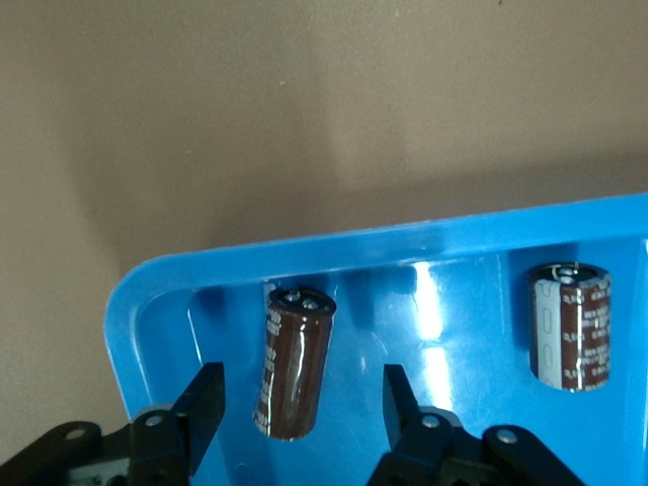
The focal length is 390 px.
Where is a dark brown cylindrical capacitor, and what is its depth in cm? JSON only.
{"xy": [300, 313], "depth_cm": 15.2}
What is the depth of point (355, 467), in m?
0.208
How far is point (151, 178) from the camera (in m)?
0.175
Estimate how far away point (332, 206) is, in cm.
17.4
